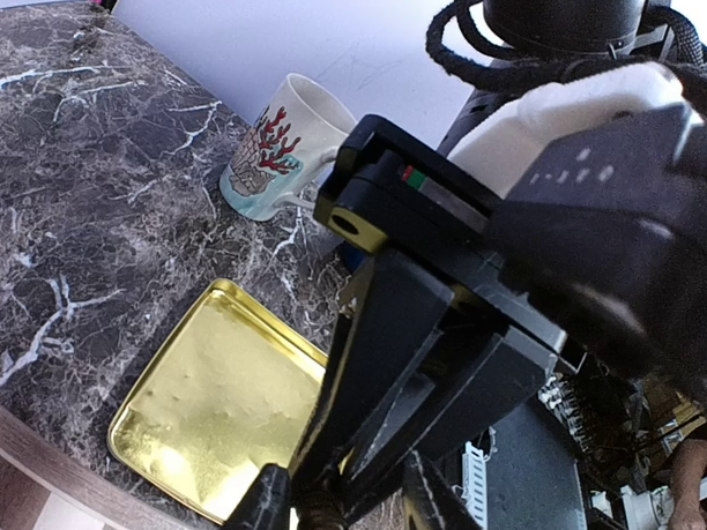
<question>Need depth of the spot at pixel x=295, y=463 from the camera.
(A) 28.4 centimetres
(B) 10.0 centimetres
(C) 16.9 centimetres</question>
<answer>B</answer>
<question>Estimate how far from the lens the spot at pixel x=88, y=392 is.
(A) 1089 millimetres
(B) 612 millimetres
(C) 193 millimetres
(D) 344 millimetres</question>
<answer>C</answer>
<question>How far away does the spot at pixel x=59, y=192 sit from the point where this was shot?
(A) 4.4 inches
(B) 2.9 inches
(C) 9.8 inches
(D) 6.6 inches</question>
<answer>C</answer>
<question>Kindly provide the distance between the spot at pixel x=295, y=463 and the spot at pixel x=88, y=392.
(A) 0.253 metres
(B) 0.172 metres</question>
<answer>B</answer>
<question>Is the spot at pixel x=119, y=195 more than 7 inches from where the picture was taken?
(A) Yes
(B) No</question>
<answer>A</answer>
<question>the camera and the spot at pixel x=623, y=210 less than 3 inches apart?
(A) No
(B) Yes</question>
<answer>B</answer>
